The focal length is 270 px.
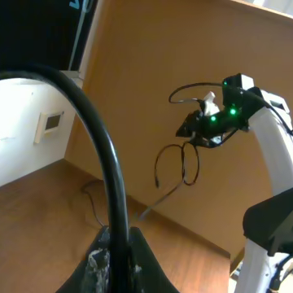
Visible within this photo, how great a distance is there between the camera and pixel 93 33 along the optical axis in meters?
1.012

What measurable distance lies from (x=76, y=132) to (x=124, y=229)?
111.1 centimetres

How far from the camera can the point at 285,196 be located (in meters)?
0.436

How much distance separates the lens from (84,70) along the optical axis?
1061 millimetres

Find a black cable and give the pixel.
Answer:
[31, 75]

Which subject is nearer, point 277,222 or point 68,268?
point 277,222

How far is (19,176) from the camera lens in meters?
0.942

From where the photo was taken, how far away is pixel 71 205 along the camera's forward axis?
91.9 cm

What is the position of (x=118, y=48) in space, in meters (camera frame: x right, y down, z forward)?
(-0.108, -0.370, 0.991)

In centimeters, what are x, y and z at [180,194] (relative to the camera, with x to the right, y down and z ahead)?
(13.2, 18.9, 104.6)

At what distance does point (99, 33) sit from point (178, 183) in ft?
2.140

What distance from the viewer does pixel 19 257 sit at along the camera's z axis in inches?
25.83

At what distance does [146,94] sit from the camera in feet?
3.256

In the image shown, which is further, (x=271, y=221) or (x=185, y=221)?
(x=185, y=221)

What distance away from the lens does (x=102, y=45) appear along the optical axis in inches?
39.87

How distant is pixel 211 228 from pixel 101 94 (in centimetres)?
68.1

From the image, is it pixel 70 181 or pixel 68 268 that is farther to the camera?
pixel 70 181

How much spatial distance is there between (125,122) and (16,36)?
1.610 ft
